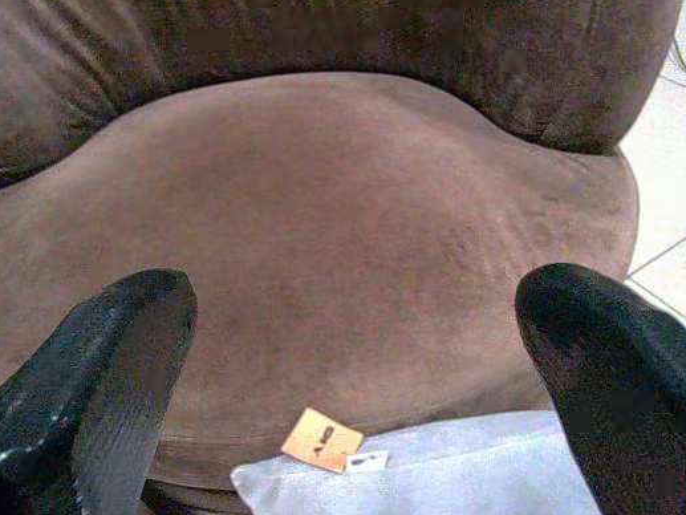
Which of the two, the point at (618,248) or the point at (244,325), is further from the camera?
The point at (618,248)
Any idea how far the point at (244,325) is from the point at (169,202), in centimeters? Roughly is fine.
About 17 cm
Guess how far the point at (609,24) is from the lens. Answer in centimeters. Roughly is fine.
About 49 cm
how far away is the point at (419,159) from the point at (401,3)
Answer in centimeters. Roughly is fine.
About 23 cm
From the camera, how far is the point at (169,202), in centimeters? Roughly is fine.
About 54 cm
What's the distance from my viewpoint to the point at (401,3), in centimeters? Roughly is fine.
About 66 cm
